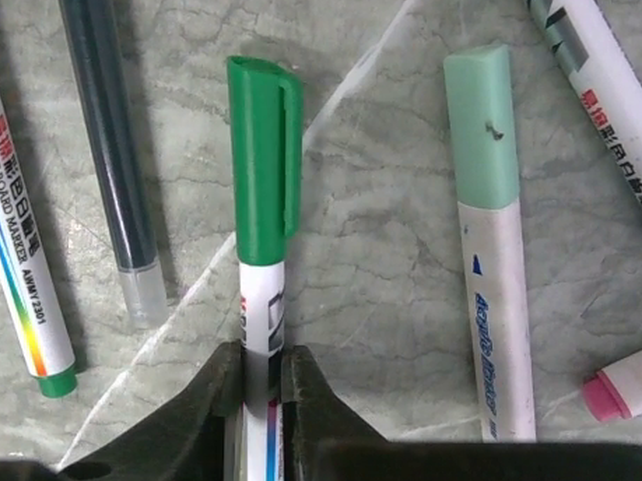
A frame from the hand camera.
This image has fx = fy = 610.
- What is the true length of the green cap near (263, 87), not its size in pixels in metres?
- 0.041 metres
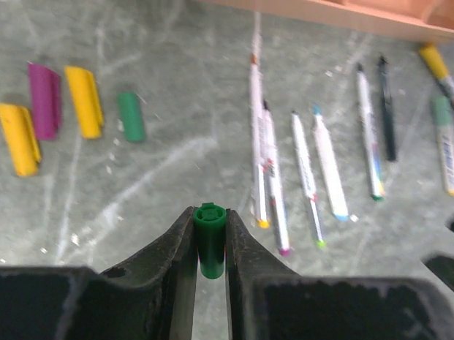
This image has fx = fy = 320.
- What is the true length of the yellow-capped pen near (14, 118), not its size in pixels in metres?
- 0.040 metres
